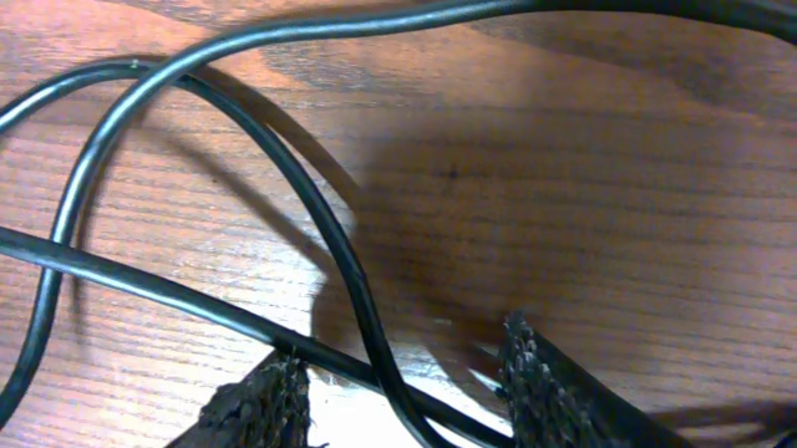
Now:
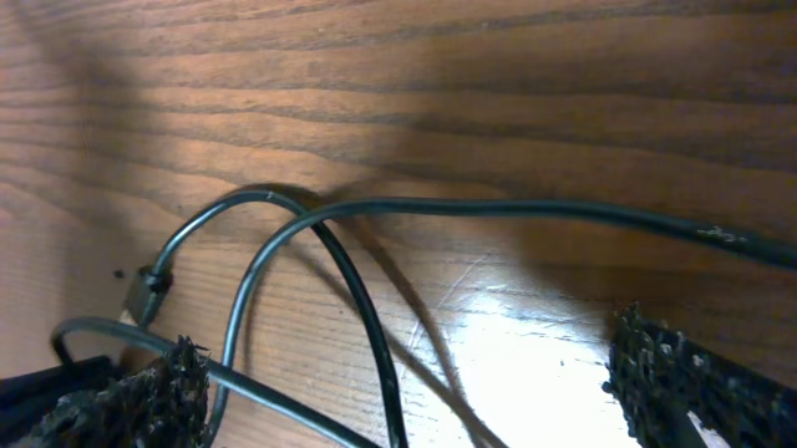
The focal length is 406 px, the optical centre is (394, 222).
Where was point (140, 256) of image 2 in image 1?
out of view
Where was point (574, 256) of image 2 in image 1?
[518, 96]
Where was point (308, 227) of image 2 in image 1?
[170, 60]
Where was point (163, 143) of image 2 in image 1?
out of view
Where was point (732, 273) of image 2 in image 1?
[675, 112]
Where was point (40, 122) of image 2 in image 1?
out of view
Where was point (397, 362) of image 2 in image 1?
[291, 242]
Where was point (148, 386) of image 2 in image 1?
on the gripper
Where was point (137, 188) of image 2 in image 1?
out of view
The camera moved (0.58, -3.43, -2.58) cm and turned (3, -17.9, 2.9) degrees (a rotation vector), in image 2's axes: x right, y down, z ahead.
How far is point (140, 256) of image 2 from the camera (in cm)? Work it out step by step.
Same point in image 1: out of view, so can't triangulate
Depth by eye ≈ 18.5 cm
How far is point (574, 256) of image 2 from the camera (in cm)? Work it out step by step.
Same point in image 1: (518, 96)
Lens distortion: small
Without the rotation = (518, 96) rotated by (-3, 17.9, -2.9) degrees = (666, 90)
Disparity in y = 90 − 256 = -166 px
Pixels from centre = 90 − 222 = -132 px
Depth = (focal length × move down − pixels from centre × move ahead) / disparity = (406 × (-3.43) − (-132) × (-2.58)) / (-166) = (-1392.58 − 340.56) / (-166) = -1733.14 / (-166) = 10.4 cm
